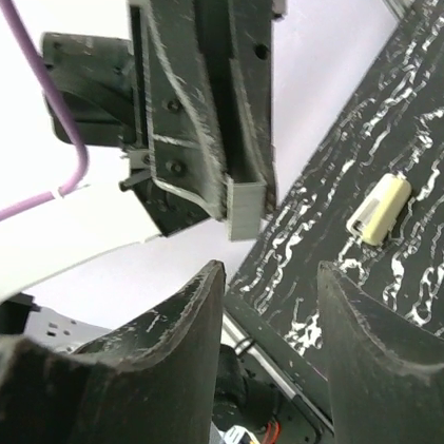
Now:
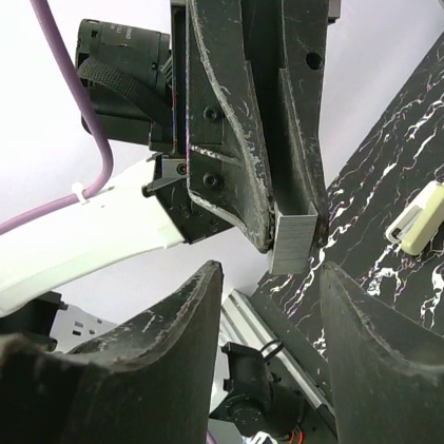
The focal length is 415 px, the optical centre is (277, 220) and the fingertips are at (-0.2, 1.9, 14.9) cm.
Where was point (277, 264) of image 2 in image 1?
[234, 231]
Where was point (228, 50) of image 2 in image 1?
[182, 44]
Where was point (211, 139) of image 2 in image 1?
[172, 129]
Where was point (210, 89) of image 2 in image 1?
[167, 80]
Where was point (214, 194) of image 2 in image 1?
[179, 179]
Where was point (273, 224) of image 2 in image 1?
[227, 194]
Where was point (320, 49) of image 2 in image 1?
[266, 40]
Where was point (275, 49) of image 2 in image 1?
[226, 42]
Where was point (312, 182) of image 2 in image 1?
[261, 157]
